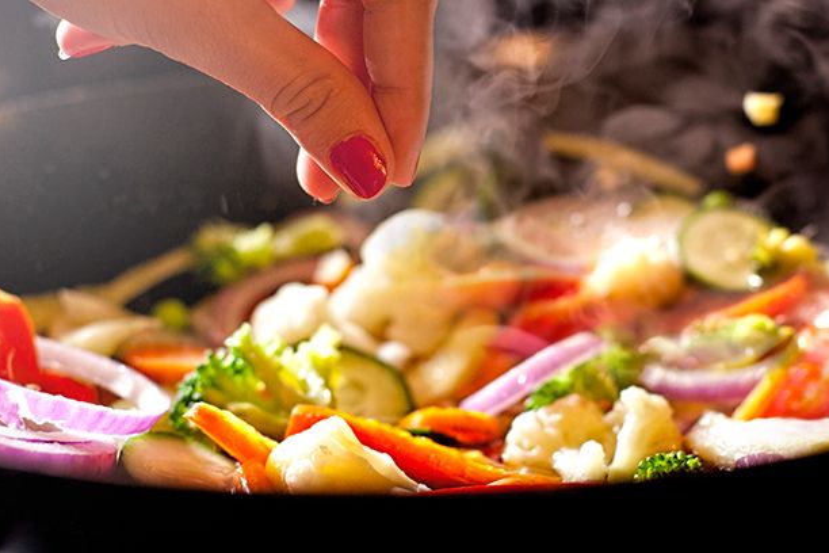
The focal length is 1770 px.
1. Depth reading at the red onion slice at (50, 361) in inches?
14.1
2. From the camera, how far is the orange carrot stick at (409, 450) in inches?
12.3
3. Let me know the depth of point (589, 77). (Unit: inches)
17.9
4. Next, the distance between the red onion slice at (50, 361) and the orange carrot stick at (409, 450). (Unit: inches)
3.5
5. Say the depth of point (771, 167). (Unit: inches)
16.6
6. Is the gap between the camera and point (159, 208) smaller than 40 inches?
yes
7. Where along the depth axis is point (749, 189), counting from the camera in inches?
16.8
